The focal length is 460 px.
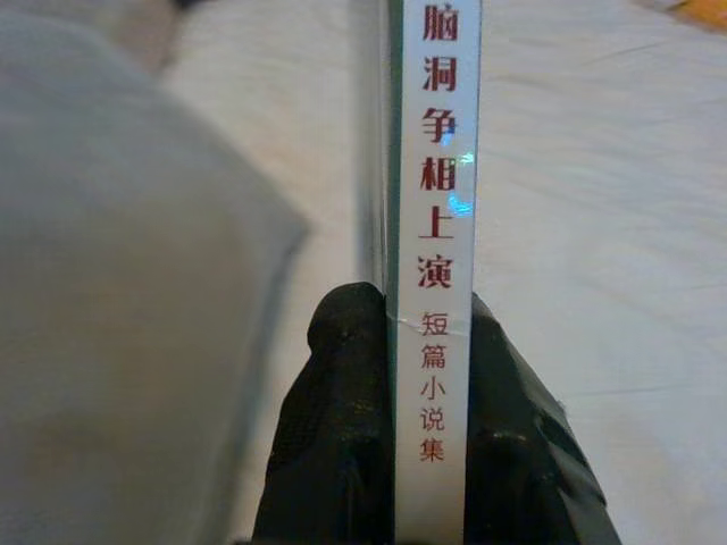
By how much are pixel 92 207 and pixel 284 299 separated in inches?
6.69

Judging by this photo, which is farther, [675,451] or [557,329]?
[557,329]

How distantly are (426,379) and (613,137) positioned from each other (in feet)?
1.570

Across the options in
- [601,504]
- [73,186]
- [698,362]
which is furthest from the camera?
[698,362]

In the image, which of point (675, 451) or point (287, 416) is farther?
point (675, 451)

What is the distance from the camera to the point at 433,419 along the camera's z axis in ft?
0.198

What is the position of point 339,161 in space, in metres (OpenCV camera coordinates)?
(-0.028, -0.111, 0.456)

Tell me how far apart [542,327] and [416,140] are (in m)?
0.272

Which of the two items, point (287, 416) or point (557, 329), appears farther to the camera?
point (557, 329)

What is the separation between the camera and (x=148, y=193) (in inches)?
8.14

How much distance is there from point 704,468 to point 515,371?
0.246 meters

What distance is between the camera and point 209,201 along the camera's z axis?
24.2 centimetres

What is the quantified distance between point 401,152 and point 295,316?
0.274 meters

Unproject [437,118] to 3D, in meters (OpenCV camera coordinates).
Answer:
(0.010, -0.021, 0.062)

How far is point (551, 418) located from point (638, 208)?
15.08 inches

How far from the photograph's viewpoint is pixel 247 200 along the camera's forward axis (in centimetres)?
27.9

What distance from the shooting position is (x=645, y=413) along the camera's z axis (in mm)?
261

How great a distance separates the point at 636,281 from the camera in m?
0.327

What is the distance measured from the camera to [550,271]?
338 mm

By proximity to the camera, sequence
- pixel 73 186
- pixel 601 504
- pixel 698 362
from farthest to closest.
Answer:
pixel 698 362 → pixel 73 186 → pixel 601 504

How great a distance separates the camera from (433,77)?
6.2 centimetres

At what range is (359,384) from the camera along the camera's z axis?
0.209 ft

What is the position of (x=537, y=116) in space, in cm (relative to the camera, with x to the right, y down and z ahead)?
(18.2, -16.8, 48.9)
